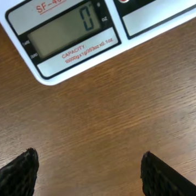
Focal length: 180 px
[request] hey which is further back, the surface at <63, 81> or the scale @ <82, 33>
[reply] the surface at <63, 81>
[request] Estimate the distance from the camera to the surface at <70, 124>. Answer in mm.
[reply] around 170mm
[request] depth of the surface at <83, 169>
Answer in mm.
[reply] around 185mm
